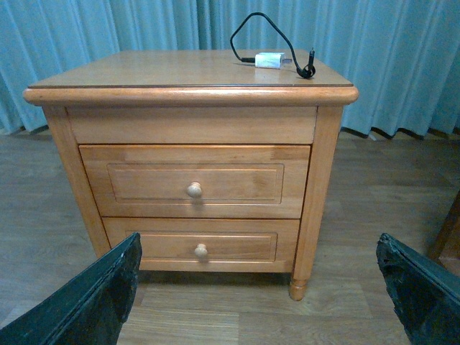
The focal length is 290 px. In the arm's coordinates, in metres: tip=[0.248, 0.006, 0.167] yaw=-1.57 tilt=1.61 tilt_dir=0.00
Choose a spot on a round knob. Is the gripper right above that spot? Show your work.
Round knob: pixel (195, 189)
Going straight down, the gripper lands: below the image
Gap right in the image ≈ -0.071 m
Gap up in the image ≈ 0.327 m
Image right, in the arm's axes = (cos(yaw), sin(yaw)) = (cos(-1.57), sin(-1.57)) = (0.001, -1.000)
Image up, in the arm's axes = (-sin(yaw), cos(yaw)) = (1.000, 0.001)
Move = gap right × image right + gap up × image up = -0.071 × (0.001, -1.000) + 0.327 × (1.000, 0.001) = (0.327, 0.071) m
New position = tip + move = (0.248, 0.006) + (0.327, 0.071) = (0.575, 0.077) m
Length of the move = √(0.327² + 0.071²) = 0.335 m
Lined up (within 0.02 m)? 0.335 ≥ 0.02, so no
